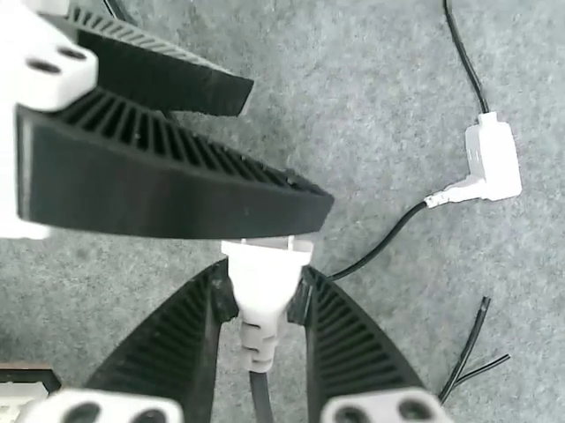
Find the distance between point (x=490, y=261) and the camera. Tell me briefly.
The camera's distance to point (x=490, y=261) comes out to 0.309 metres.

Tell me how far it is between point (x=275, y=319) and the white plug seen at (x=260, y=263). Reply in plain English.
Straight-line distance, point (x=275, y=319) to the white plug seen at (x=260, y=263): 0.020 metres.

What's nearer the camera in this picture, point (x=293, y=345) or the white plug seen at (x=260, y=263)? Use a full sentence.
Looking at point (x=293, y=345) and the white plug seen at (x=260, y=263), what sits nearer the lens is the white plug seen at (x=260, y=263).

